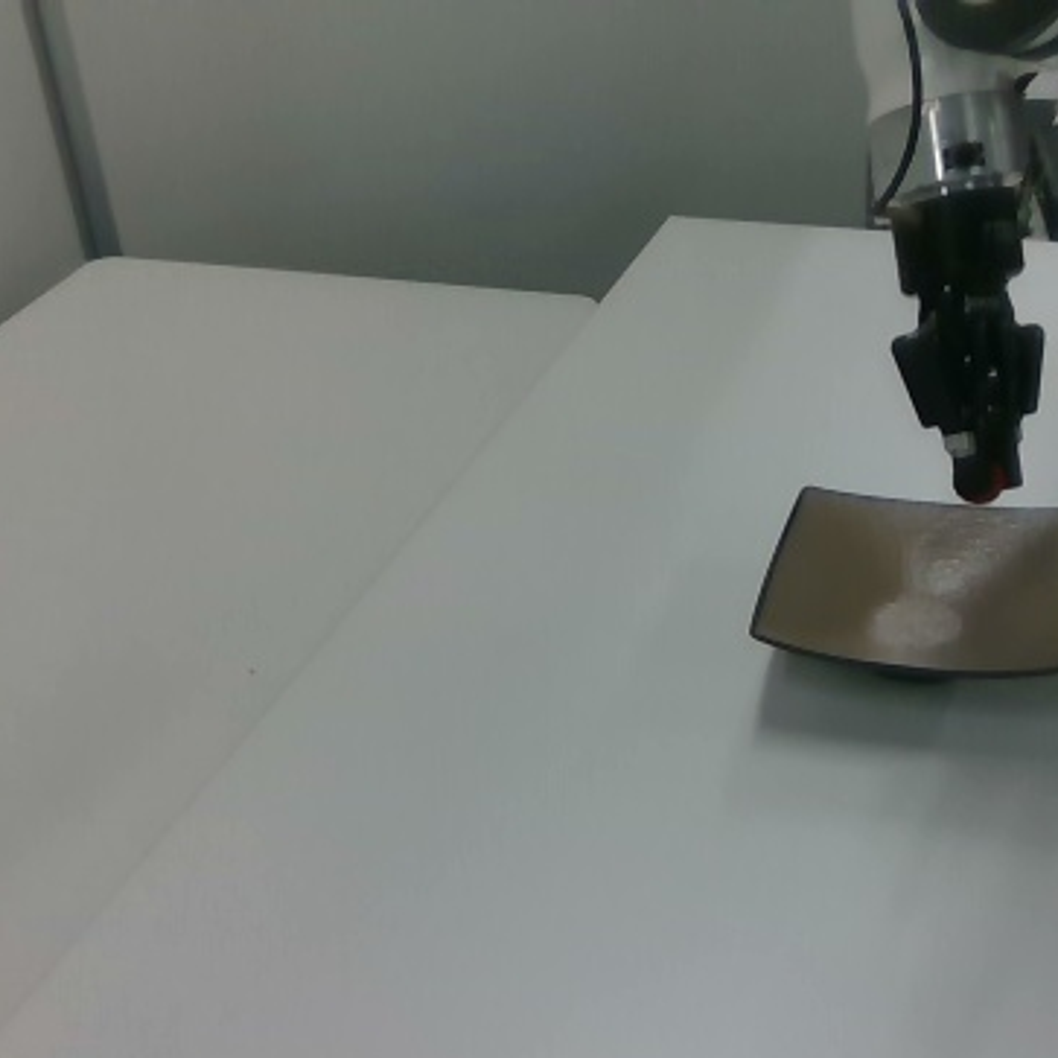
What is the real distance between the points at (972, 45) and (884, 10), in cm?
11.0
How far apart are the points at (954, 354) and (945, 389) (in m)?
0.032
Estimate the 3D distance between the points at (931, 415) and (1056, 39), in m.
0.220
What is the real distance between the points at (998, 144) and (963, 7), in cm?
12.5
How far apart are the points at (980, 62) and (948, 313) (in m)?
0.145
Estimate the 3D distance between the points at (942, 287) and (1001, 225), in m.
0.049
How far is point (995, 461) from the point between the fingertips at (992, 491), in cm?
2.4
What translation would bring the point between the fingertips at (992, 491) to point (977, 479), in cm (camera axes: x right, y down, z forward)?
-1.4, -0.4, -2.3
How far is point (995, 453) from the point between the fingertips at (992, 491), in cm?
2.8
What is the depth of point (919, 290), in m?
1.070
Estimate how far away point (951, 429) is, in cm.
107.3
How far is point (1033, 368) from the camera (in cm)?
111.9
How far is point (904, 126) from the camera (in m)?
1.049
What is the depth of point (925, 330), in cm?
105.1
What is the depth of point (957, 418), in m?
1.056
